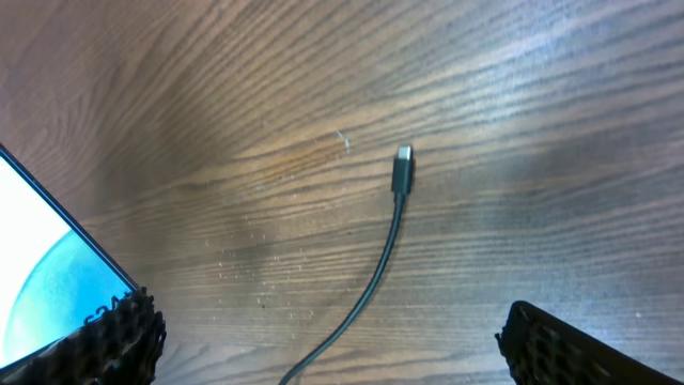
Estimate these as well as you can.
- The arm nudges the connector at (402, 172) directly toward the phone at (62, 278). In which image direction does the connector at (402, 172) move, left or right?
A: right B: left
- B
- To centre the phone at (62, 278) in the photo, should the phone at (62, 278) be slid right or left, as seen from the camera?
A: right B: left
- A
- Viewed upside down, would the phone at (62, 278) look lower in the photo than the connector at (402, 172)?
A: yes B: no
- B
